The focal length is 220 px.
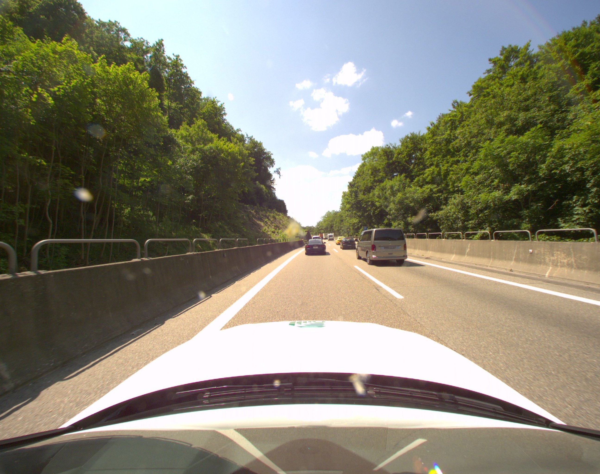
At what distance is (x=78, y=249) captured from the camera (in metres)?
21.5

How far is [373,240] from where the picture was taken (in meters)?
11.1

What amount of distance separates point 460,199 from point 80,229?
123ft

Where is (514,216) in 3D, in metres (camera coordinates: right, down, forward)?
(16.05, -1.45, 17.19)

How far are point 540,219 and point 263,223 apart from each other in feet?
173

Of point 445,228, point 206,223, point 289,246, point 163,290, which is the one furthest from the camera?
point 206,223

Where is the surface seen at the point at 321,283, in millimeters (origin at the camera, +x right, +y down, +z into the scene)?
(587, 1572, 7520)

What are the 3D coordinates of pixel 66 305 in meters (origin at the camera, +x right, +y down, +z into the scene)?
(-3.15, 0.92, 2.97)

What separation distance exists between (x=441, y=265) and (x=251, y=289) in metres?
9.44

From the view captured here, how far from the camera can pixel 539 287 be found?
6.21 m

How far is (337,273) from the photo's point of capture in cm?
962

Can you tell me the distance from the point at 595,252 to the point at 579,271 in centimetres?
69

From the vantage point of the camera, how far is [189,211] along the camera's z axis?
4367 cm

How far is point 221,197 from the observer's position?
149 ft

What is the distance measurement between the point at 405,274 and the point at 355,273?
74.8 inches

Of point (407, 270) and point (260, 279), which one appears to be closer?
point (260, 279)

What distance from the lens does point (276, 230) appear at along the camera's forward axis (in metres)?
63.2

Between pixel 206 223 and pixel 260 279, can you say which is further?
pixel 206 223

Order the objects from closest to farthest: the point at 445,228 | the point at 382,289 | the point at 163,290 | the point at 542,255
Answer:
the point at 163,290 → the point at 382,289 → the point at 542,255 → the point at 445,228

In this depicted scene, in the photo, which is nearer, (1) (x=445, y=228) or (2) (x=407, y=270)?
(2) (x=407, y=270)

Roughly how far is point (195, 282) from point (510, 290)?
8.50 metres

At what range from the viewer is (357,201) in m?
48.4

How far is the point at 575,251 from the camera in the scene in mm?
6799
